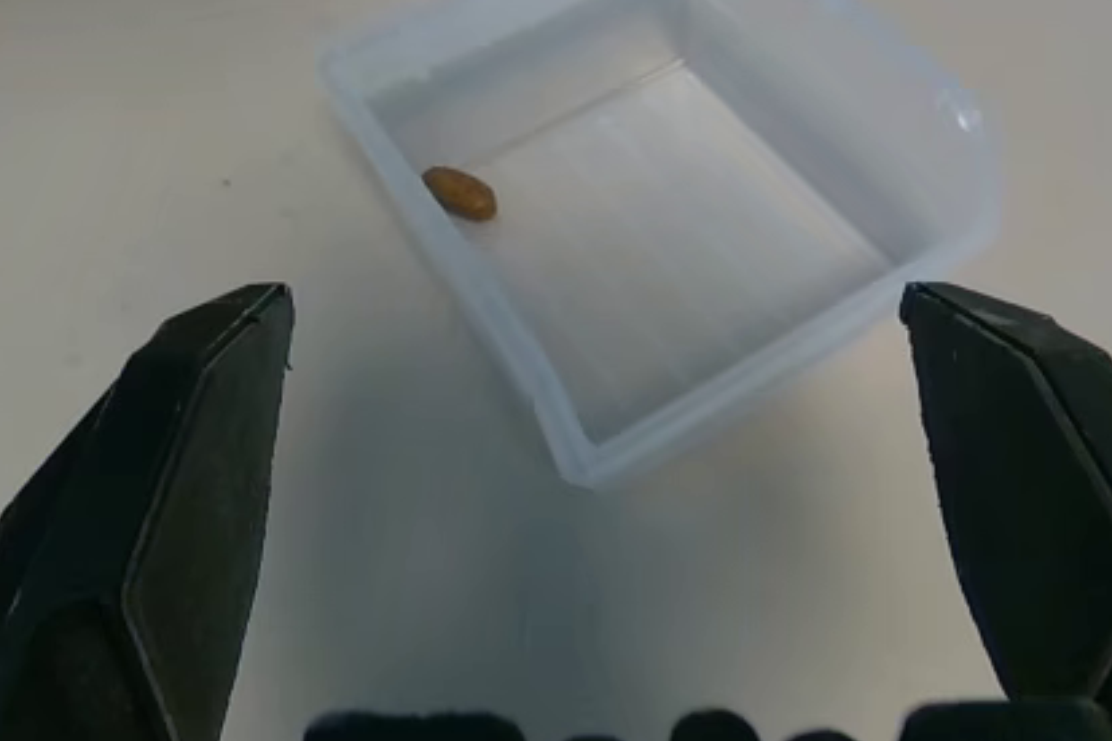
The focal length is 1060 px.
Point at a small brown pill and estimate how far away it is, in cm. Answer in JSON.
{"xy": [460, 194], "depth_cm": 24.4}
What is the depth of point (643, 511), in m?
0.200
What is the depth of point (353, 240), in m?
0.251
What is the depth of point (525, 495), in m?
0.205
